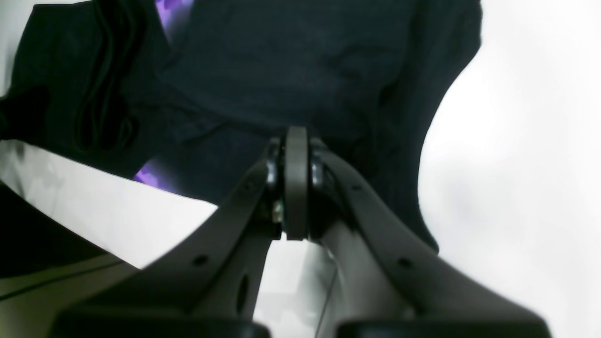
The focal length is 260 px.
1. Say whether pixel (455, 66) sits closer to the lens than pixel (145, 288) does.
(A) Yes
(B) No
B
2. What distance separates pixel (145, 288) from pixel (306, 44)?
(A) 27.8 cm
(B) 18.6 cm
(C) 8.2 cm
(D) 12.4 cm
B
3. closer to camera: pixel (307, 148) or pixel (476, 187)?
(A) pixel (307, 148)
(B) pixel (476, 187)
A
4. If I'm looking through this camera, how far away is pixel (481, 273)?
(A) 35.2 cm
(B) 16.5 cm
B
